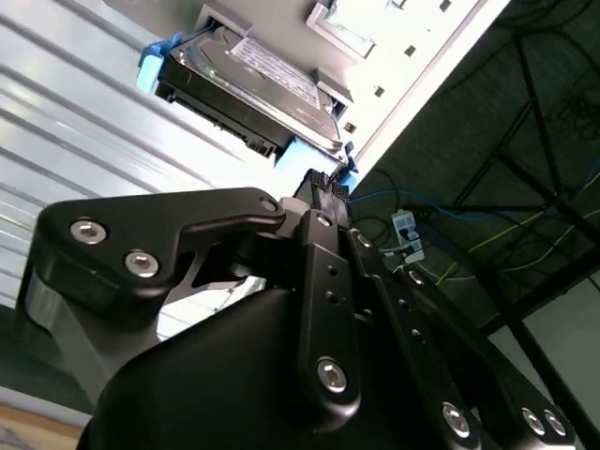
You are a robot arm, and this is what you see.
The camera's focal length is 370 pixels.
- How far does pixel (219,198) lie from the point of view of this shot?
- 10.4 centimeters
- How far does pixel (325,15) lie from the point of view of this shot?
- 27.5 centimeters
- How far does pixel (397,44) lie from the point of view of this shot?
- 29.5 centimeters
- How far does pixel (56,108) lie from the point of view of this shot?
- 32.7 centimeters
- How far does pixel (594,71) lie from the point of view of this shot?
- 107.4 centimeters
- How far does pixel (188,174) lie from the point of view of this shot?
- 36.4 centimeters
